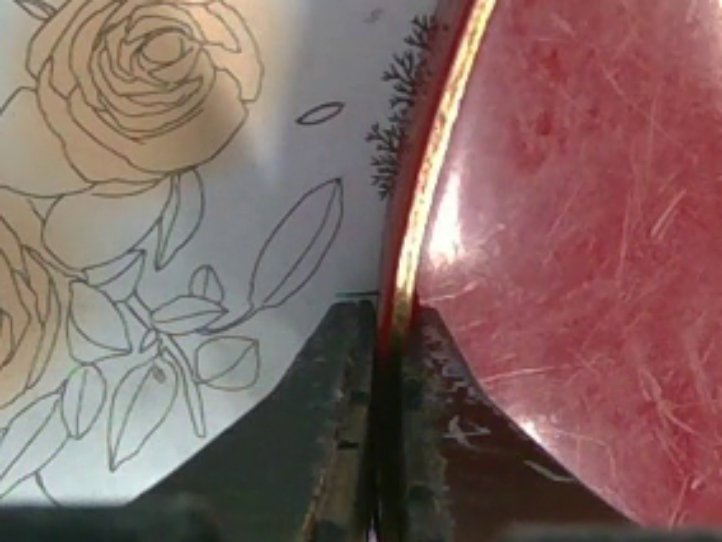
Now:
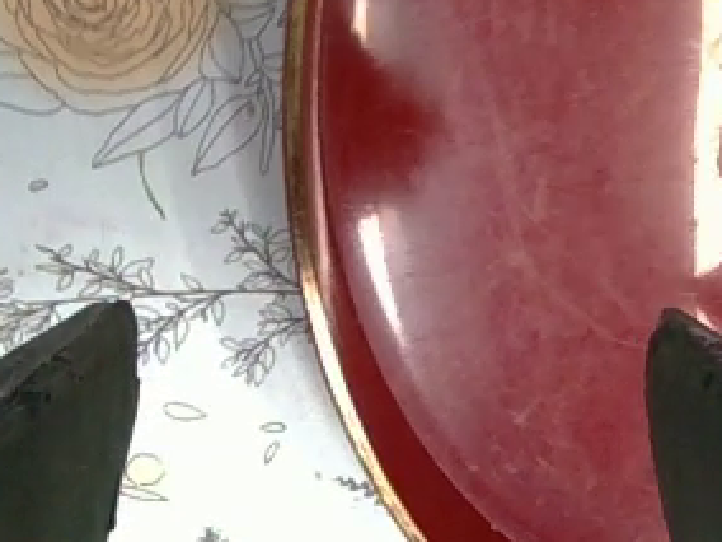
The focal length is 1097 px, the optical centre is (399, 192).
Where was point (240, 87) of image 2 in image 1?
[134, 356]
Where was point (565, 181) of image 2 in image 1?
[587, 315]
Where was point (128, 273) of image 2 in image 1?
out of view
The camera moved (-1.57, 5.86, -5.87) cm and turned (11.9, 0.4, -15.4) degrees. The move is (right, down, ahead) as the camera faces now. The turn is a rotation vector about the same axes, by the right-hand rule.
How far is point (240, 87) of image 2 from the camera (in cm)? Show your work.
Match in image 1: (134, 356)
Lens distortion: small
With the camera's turn undone = (134, 356) rotated by (-11.9, -0.4, 15.4) degrees = (46, 514)
Disparity in y = 514 - 87 = 427 px
Pixels from centre = 514 - 192 = 322 px
Depth = (focal length * move down - pixels from centre * move ahead) / disparity = (1097 * 5.86 - 322 * (-5.87)) / 427 = (6428.42 - (-1890.14)) / 427 = 8318.56 / 427 = 19.5 cm
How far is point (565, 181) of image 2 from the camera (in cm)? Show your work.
Match in image 1: (587, 315)
Lens distortion: small
With the camera's turn undone = (587, 315) rotated by (-11.9, -0.4, 15.4) degrees = (516, 600)
Disparity in y = 600 - 181 = 419 px
Pixels from centre = 600 - 192 = 408 px
Depth = (focal length * move down - pixels from centre * move ahead) / disparity = (1097 * 5.86 - 408 * (-5.87)) / 419 = (6428.42 - (-2394.96)) / 419 = 8823.38 / 419 = 21.1 cm
